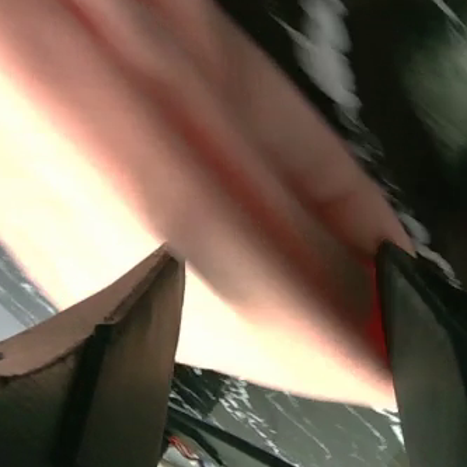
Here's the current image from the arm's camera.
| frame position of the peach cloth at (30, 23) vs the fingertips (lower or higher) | higher |
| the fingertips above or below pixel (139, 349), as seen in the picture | above |
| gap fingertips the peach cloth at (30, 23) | 8.5 cm |
